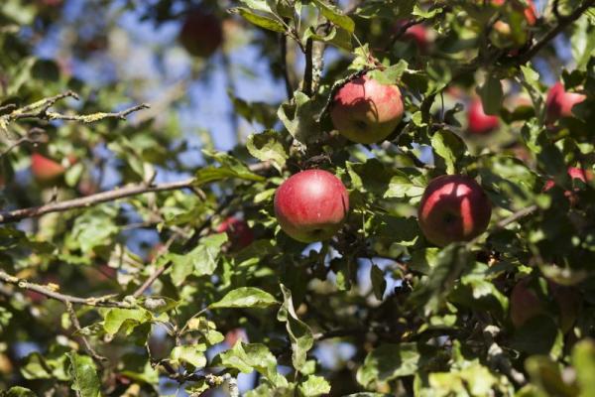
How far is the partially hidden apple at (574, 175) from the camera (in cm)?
211.8
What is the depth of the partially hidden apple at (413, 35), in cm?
292.2
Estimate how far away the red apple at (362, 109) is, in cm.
220.8
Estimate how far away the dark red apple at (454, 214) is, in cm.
212.3
